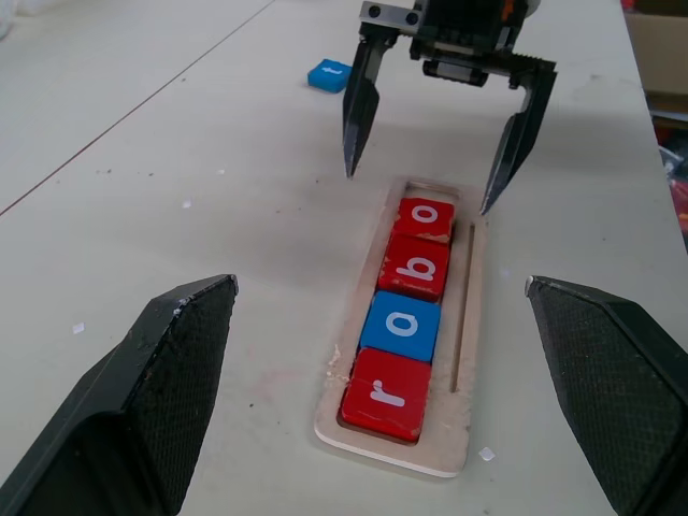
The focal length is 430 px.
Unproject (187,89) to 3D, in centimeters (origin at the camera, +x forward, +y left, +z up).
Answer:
(33.2, 12.4, 13.8)

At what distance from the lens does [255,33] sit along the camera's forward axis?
40.8 cm

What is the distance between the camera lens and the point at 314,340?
7.35 inches

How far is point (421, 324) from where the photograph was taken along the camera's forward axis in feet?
0.601

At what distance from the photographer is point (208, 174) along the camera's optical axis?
0.860 ft

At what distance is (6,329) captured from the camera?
183mm

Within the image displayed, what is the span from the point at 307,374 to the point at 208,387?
9.7cm

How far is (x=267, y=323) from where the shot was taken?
19.2 centimetres

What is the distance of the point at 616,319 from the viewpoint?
71mm

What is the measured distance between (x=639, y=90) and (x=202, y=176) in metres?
0.364

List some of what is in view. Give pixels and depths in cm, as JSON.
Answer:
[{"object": "wooden tray", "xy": [464, 324], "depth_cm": 18.9}]

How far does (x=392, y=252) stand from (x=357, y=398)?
0.255ft

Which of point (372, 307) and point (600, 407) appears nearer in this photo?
point (600, 407)

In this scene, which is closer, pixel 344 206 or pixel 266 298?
pixel 266 298

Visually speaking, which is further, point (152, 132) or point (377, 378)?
point (152, 132)

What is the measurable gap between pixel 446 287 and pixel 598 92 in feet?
0.875

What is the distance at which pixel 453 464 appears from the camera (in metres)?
0.149

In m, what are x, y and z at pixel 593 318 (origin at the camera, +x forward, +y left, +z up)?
(0.076, -0.046, -0.011)
